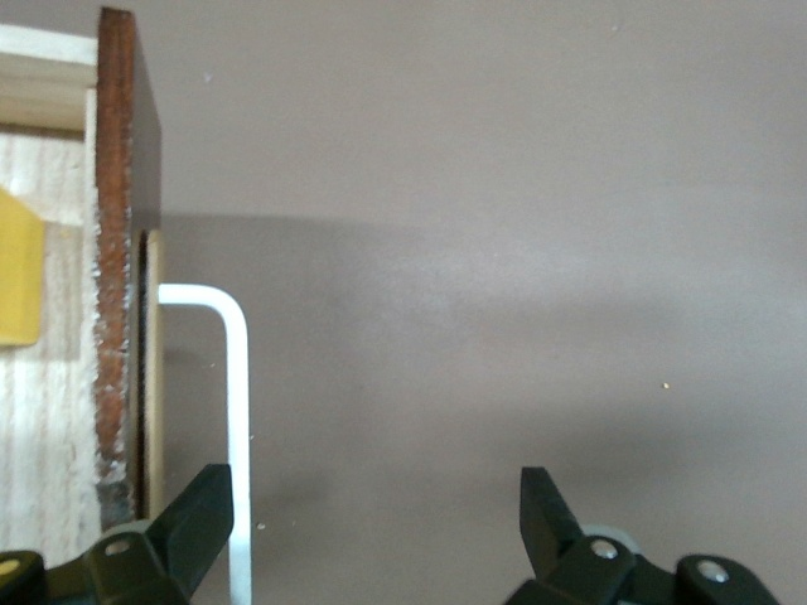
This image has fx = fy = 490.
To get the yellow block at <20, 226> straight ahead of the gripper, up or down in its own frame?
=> Up
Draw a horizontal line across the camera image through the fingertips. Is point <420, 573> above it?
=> No
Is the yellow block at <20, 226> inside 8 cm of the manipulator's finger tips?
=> No
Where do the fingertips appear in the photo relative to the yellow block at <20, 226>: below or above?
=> Below
